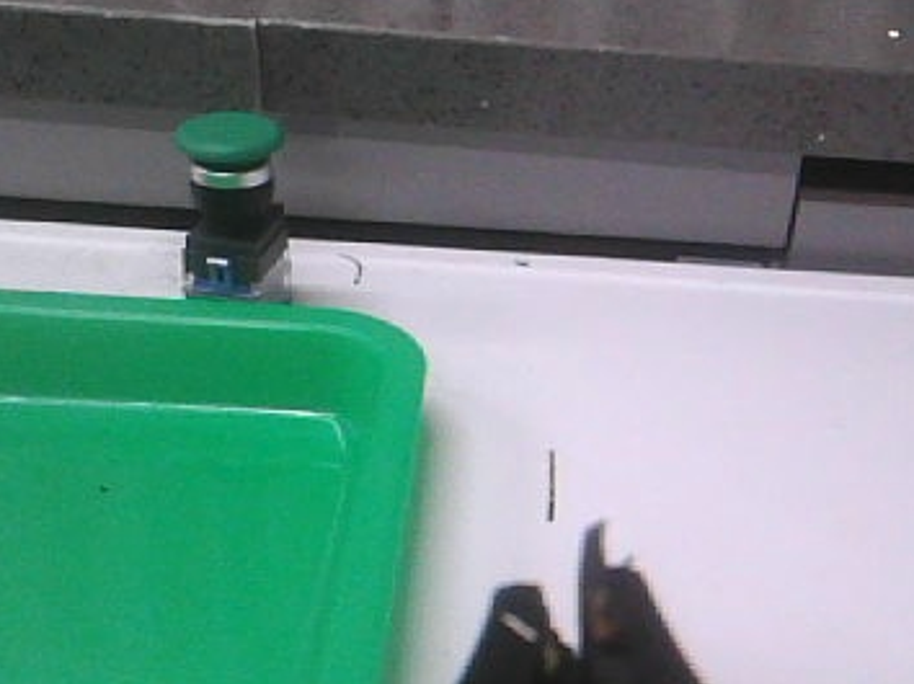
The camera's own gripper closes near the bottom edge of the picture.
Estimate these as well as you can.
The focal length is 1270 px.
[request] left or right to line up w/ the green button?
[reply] left
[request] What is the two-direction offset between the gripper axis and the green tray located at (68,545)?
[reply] left: 14.1 cm; down: 11.4 cm
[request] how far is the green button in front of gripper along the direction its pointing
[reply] 34.3 cm
